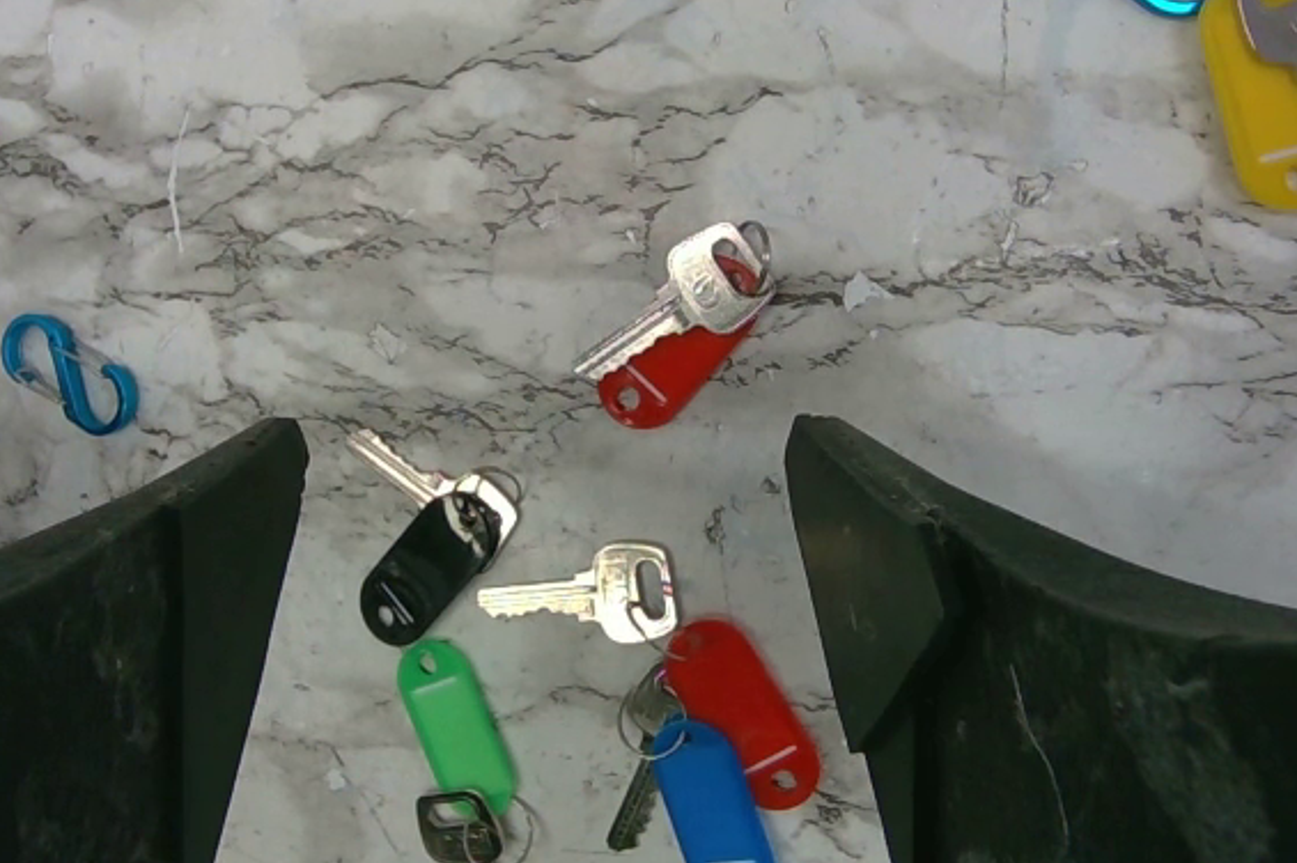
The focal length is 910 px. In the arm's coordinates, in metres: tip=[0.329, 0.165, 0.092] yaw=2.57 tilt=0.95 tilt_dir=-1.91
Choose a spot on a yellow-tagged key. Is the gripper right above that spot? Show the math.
Yellow-tagged key: pixel (1266, 106)
Spot straight below the gripper: (646, 406)
Gap right in the picture ≈ 0.130 m
Gap up in the picture ≈ 0.062 m
Picture right, in the arm's axes = (cos(yaw), sin(yaw)) = (cos(2.57), sin(2.57)) = (-0.841, 0.541)
Picture up, in the arm's axes = (-sin(yaw), cos(yaw)) = (-0.541, -0.841)
Move = gap right × picture right + gap up × picture up = 0.130 × (-0.841, 0.541) + 0.062 × (-0.541, -0.841) = (-0.143, 0.018) m
New position = tip + move = (0.329, 0.165) + (-0.143, 0.018) = (0.186, 0.183) m
Length of the move = √((-0.143)² + 0.018²) = 0.144 m
Lined up (within 0.02 m)? 0.144 ≥ 0.02, so no
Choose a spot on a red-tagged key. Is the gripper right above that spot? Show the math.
Red-tagged key: pixel (726, 687)
Spot straight below the gripper: (646, 406)
Gap right in the picture ≈ 0.019 m
Gap up in the picture ≈ -0.066 m
Picture right, in the arm's axes = (cos(yaw), sin(yaw)) = (cos(2.57), sin(2.57)) = (-0.841, 0.541)
Picture up, in the arm's axes = (-sin(yaw), cos(yaw)) = (-0.541, -0.841)
Move = gap right × picture right + gap up × picture up = 0.019 × (-0.841, 0.541) + (-0.066) × (-0.541, -0.841) = (0.020, 0.066) m
New position = tip + move = (0.329, 0.165) + (0.020, 0.066) = (0.349, 0.231) m
Length of the move = √(0.020² + 0.066²) = 0.069 m
Lined up (within 0.02 m)? 0.069 ≥ 0.02, so no
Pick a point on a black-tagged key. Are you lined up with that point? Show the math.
Black-tagged key: pixel (451, 538)
Spot straight below the gripper: (646, 406)
Gap right in the picture ≈ -0.052 m
Gap up in the picture ≈ -0.034 m
Picture right, in the arm's axes = (cos(yaw), sin(yaw)) = (cos(2.57), sin(2.57)) = (-0.841, 0.541)
Picture up, in the arm's axes = (-sin(yaw), cos(yaw)) = (-0.541, -0.841)
Move = gap right × picture right + gap up × picture up = -0.052 × (-0.841, 0.541) + (-0.034) × (-0.541, -0.841) = (0.062, 0.000) m
New position = tip + move = (0.329, 0.165) + (0.062, 0.000) = (0.391, 0.165) m
Length of the move = √(0.062² + 0.000²) = 0.062 m
Lined up (within 0.02 m)? 0.062 ≥ 0.02, so no
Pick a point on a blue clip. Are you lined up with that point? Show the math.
Blue clip: pixel (67, 354)
Spot straight below the gripper: (646, 406)
Gap right in the picture ≈ -0.177 m
Gap up in the picture ≈ 0.013 m
Picture right, in the arm's axes = (cos(yaw), sin(yaw)) = (cos(2.57), sin(2.57)) = (-0.841, 0.541)
Picture up, in the arm's axes = (-sin(yaw), cos(yaw)) = (-0.541, -0.841)
Move = gap right × picture right + gap up × picture up = -0.177 × (-0.841, 0.541) + 0.013 × (-0.541, -0.841) = (0.142, -0.107) m
New position = tip + move = (0.329, 0.165) + (0.142, -0.107) = (0.471, 0.058) m
Length of the move = √(0.142² + (-0.107)²) = 0.178 m
Lined up (within 0.02 m)? 0.178 ≥ 0.02, so no
